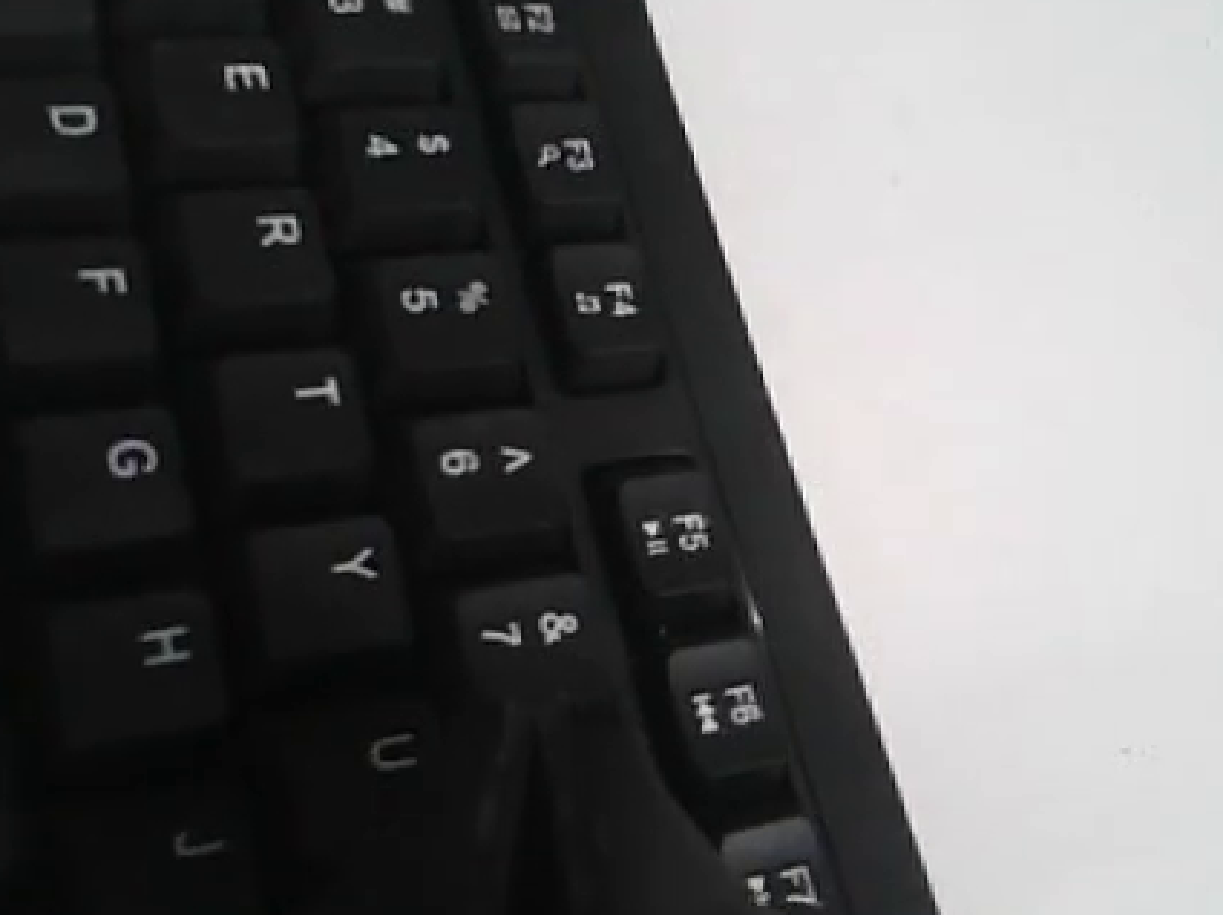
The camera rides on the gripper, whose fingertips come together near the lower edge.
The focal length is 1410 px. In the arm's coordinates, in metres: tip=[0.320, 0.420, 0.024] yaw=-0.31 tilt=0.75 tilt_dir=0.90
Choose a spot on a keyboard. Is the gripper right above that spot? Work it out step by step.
Keyboard: at (174, 349)
Where the gripper would land: (487, 885)
Error right in the picture ≈ -0.032 m
Error up in the picture ≈ 0.051 m
Picture right, in the arm's axes = (cos(yaw), sin(yaw)) = (cos(-0.31), sin(-0.31)) = (0.952, -0.305)
Picture up, in the arm's axes = (-sin(yaw), cos(yaw)) = (0.305, 0.952)
Move = error right · picture right + error up · picture up = -0.032 · (0.952, -0.305) + 0.051 · (0.305, 0.952) = (-0.015, 0.058) m
Goal = tip + move = (0.320, 0.420) + (-0.015, 0.058) = (0.305, 0.478) m
Length of the move = √((-0.015)² + 0.058²) = 0.060 m
Lined up (within 0.02 m)? 0.060 ≥ 0.02, so no
